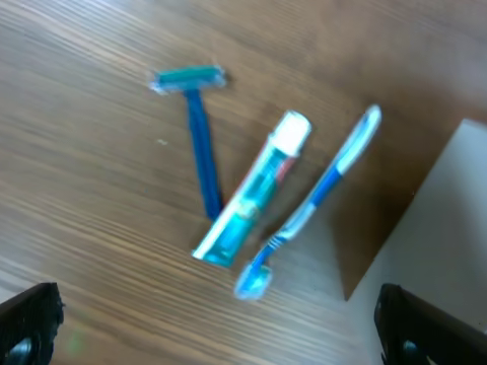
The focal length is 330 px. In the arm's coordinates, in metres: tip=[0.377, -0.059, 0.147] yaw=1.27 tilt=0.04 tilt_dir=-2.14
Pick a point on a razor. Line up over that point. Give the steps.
Razor: pixel (197, 123)
Going straight down, the gripper lands at: (228, 135)
Error right in the picture ≈ -0.022 m
Error up in the picture ≈ 0.010 m
Picture right, in the arm's axes = (cos(yaw), sin(yaw)) = (cos(1.27), sin(1.27)) = (0.296, 0.955)
Picture up, in the arm's axes = (-sin(yaw), cos(yaw)) = (-0.955, 0.296)
Move = error right × picture right + error up × picture up = -0.022 × (0.296, 0.955) + 0.010 × (-0.955, 0.296) = (-0.016, -0.018) m
Target = tip + move = (0.377, -0.059) + (-0.016, -0.018) = (0.361, -0.077) m
Distance to move = √((-0.016)² + (-0.018)²) = 0.024 m
Lined up before moving (within 0.02 m)? 0.024 ≥ 0.02, so no
